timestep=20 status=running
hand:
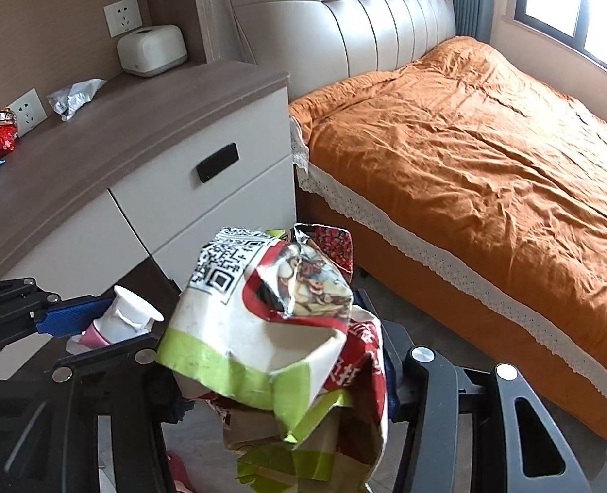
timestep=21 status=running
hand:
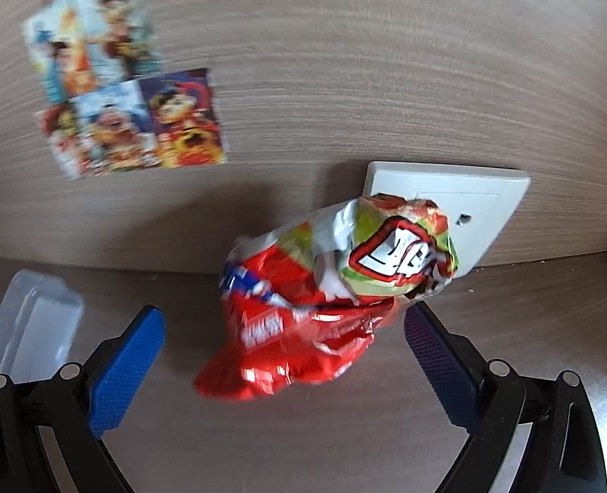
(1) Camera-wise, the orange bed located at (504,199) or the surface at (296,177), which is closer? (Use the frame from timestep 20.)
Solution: orange bed located at (504,199)
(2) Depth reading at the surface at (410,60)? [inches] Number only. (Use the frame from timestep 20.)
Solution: 43.2
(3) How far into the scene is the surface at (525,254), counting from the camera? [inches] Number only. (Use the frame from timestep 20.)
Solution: 20.9
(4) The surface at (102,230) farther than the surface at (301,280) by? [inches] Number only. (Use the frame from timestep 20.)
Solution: 9.7
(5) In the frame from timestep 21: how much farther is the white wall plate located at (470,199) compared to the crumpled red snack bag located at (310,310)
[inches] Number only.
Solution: 1.0
